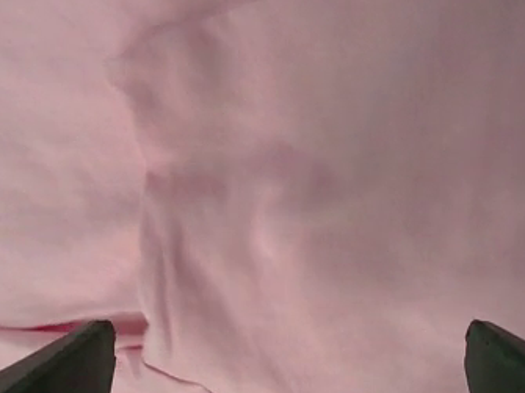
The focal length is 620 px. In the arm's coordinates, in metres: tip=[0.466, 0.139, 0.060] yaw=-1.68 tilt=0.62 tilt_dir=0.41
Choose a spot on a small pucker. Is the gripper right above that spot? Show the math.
Small pucker: pixel (151, 157)
Spot straight below the gripper: (335, 274)
Gap right in the image ≈ -0.061 m
Gap up in the image ≈ 0.033 m
Image right, in the arm's axes = (cos(yaw), sin(yaw)) = (cos(-1.68), sin(-1.68)) = (-0.109, -0.994)
Image up, in the arm's axes = (-sin(yaw), cos(yaw)) = (0.994, -0.109)
Move = gap right × image right + gap up × image up = -0.061 × (-0.109, -0.994) + 0.033 × (0.994, -0.109) = (0.039, 0.057) m
New position = tip + move = (0.466, 0.139) + (0.039, 0.057) = (0.505, 0.196) m
Distance to move = √(0.039² + 0.057²) = 0.069 m
Lined up (within 0.02 m)? 0.069 ≥ 0.02, so no
